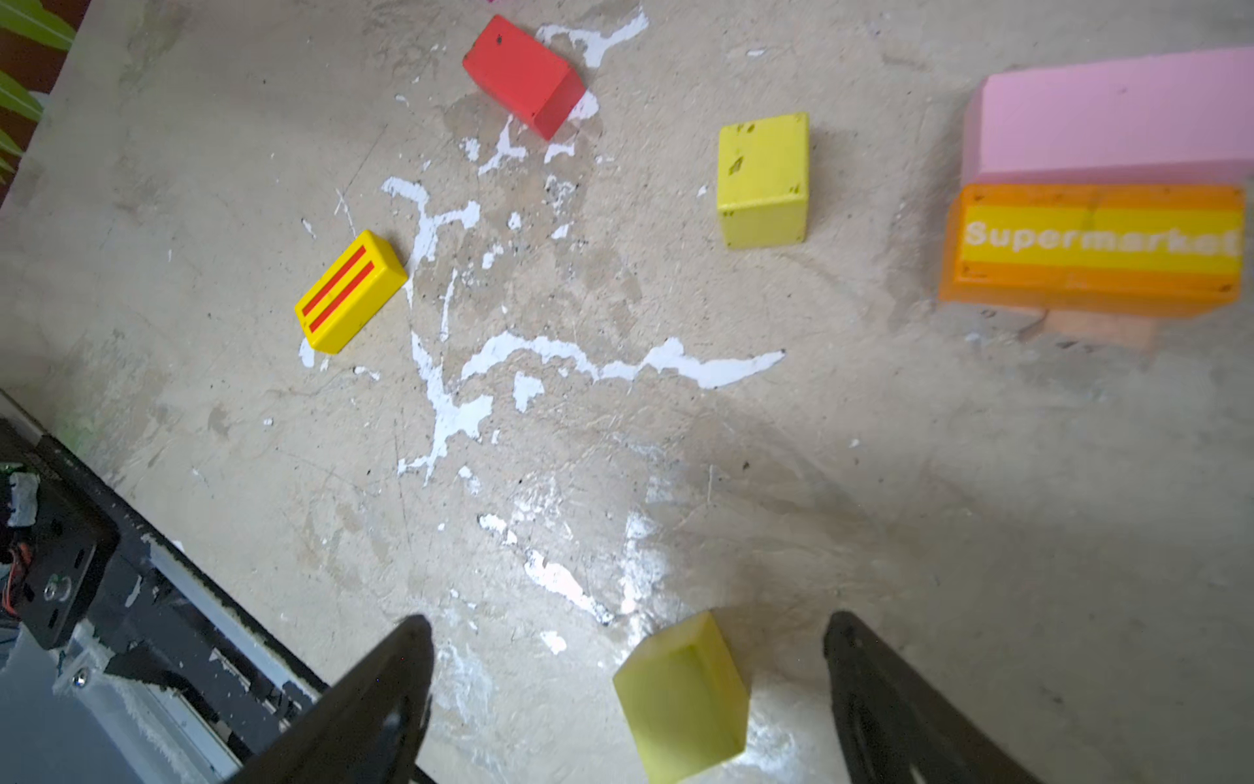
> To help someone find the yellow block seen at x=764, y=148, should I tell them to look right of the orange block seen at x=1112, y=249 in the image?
No
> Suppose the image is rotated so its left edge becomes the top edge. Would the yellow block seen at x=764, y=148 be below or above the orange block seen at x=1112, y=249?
Above
